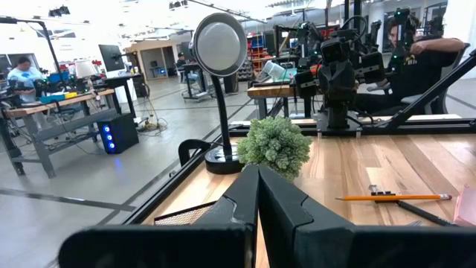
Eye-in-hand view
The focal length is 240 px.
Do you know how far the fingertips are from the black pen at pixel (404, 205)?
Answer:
393 mm
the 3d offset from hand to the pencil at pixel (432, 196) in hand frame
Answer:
right: 310 mm, down: 175 mm, forward: 243 mm
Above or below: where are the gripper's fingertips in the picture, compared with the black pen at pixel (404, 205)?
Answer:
above
